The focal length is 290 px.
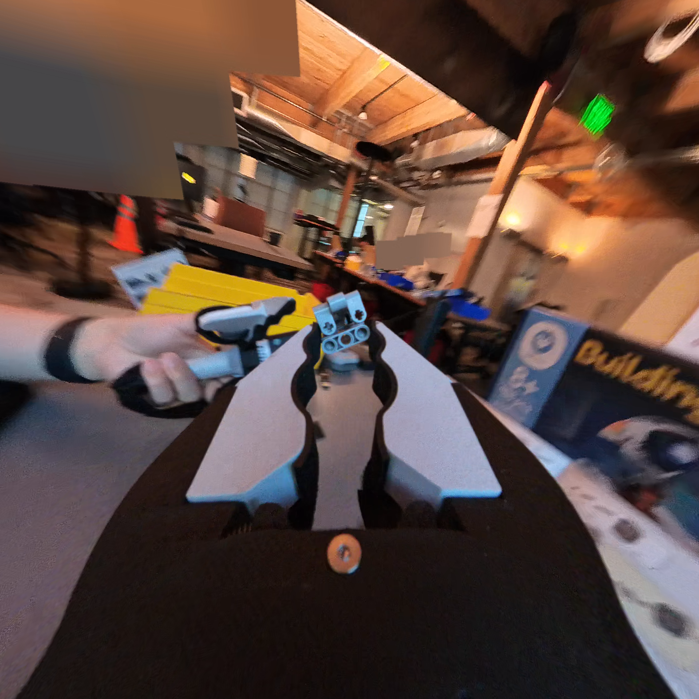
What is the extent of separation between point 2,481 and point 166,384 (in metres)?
0.119

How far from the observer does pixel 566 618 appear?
0.043m

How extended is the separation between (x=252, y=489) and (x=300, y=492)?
17 millimetres

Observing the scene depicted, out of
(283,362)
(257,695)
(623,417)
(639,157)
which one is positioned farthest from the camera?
(639,157)

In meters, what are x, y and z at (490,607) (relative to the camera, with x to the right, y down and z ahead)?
(0.021, 0.039, 0.044)

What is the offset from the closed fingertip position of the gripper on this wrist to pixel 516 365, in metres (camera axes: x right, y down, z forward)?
(0.176, 0.030, 0.153)

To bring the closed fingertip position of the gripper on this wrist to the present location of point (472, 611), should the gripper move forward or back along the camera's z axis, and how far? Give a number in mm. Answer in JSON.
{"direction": "back", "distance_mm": 110}

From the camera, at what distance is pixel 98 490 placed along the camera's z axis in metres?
0.223

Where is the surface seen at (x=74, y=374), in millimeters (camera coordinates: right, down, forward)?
(-248, 23, 265)

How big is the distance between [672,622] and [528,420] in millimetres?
146

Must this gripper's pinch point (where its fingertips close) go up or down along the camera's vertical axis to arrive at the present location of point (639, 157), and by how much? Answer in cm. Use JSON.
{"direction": "up", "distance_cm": 224.7}

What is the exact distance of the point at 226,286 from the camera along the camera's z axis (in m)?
0.619

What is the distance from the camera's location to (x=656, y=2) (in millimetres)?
2199

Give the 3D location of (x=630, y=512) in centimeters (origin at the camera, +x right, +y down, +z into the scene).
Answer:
(19.0, 11.0, 19.9)

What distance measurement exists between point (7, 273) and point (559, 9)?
16.691ft

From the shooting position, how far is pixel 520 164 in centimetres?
311.4

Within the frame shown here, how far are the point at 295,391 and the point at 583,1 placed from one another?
14.587ft

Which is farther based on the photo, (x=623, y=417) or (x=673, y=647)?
(x=623, y=417)

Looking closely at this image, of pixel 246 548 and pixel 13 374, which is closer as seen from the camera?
pixel 246 548

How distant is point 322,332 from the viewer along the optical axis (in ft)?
0.449

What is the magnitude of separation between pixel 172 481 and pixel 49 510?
0.230 metres

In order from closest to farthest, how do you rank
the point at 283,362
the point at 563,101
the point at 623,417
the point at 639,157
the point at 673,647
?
the point at 283,362, the point at 673,647, the point at 623,417, the point at 563,101, the point at 639,157

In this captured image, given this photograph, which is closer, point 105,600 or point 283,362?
point 105,600

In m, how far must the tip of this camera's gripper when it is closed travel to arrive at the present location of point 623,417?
0.223

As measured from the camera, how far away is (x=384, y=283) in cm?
295.8

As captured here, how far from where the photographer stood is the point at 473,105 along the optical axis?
2661 millimetres

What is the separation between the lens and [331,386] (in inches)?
19.94
